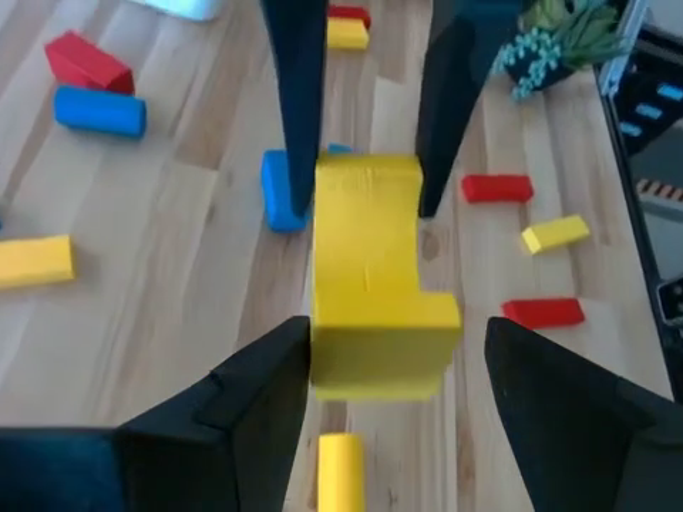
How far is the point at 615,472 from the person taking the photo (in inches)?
2.43

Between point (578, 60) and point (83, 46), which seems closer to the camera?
point (83, 46)

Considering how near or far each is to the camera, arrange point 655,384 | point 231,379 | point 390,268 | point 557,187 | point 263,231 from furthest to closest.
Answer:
point 557,187, point 655,384, point 263,231, point 390,268, point 231,379

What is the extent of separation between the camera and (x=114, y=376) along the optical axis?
31.4 centimetres

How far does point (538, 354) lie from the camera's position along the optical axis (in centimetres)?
8.3

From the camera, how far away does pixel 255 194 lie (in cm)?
40.7

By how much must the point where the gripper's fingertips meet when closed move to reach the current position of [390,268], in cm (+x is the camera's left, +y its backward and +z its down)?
(0.3, -0.7, -1.7)

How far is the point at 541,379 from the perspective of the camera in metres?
0.08

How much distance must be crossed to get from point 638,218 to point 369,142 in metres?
0.33

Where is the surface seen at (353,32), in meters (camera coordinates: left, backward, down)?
(-0.014, -0.519, -0.252)

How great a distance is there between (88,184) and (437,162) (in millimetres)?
335

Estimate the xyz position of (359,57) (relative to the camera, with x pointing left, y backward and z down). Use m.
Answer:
(-0.021, -0.523, -0.225)

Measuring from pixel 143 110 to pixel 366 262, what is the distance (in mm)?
342

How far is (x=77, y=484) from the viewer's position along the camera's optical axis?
1.43 inches

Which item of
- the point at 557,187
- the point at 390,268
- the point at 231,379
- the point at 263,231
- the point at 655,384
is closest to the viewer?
the point at 231,379

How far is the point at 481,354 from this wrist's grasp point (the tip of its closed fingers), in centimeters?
30.7

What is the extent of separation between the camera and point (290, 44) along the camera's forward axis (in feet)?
0.38

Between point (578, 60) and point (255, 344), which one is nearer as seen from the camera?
point (255, 344)

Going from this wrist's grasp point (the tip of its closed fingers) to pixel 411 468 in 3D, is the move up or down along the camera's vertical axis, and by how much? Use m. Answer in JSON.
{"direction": "down", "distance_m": 0.136}

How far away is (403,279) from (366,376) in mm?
28

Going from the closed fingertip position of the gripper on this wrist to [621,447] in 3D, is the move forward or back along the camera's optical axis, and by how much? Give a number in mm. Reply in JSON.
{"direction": "back", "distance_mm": 48}

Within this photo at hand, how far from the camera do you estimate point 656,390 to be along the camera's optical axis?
416mm

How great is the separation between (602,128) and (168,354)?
57.4cm

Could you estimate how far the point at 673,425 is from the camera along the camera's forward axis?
0.191ft

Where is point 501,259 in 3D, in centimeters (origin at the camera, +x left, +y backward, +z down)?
(-15.6, -44.2, 0.3)

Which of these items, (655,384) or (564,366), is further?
(655,384)

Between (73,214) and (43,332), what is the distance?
93 millimetres
